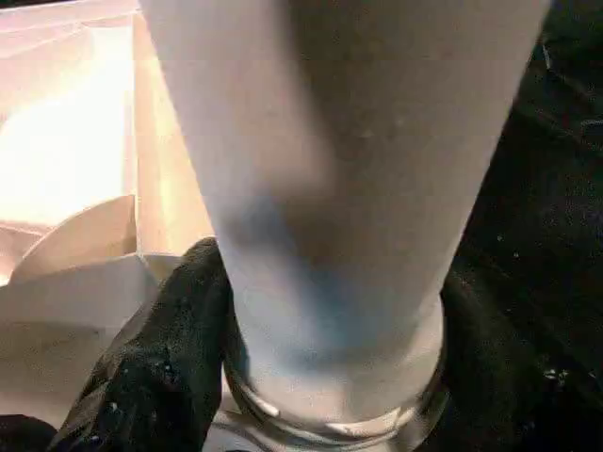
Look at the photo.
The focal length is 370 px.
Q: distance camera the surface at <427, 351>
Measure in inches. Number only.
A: 3.1
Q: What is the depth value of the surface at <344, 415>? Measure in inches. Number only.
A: 3.2
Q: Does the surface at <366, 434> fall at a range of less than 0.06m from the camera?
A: No.
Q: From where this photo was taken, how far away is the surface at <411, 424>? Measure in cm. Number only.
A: 8.1
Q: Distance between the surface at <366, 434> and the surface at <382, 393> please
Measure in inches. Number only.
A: 0.4
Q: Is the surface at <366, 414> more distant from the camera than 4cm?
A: Yes.
